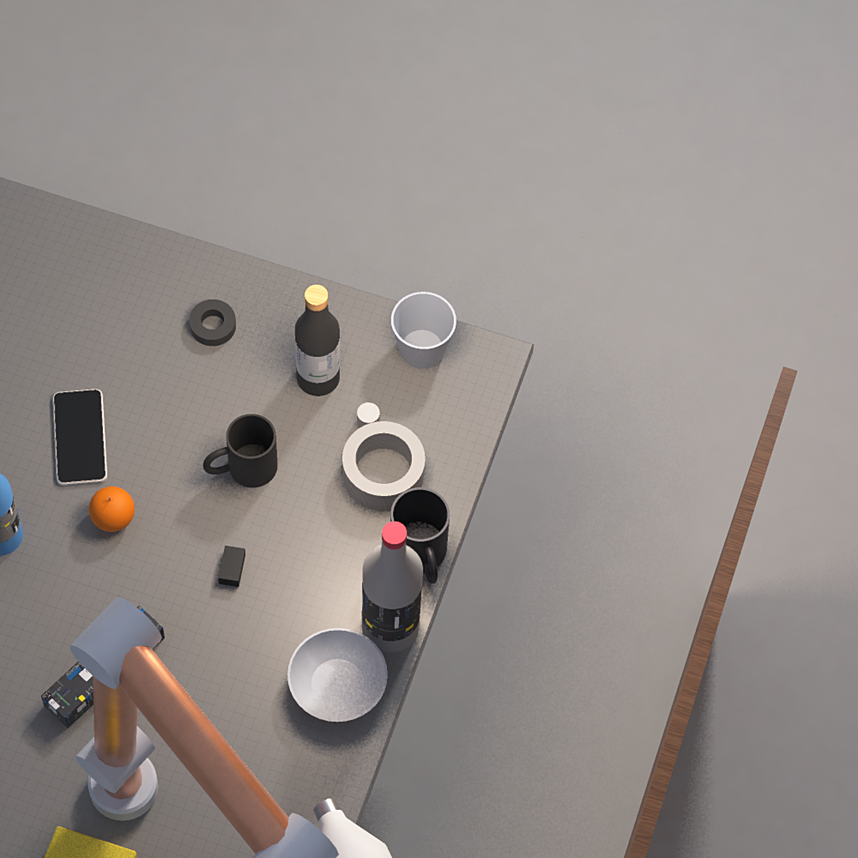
the phone aperture needed (meters) ... 0.07
range to the cap (meters) ... 3.43
the bottle @ (391, 591) distance to camera (meters) ... 3.13
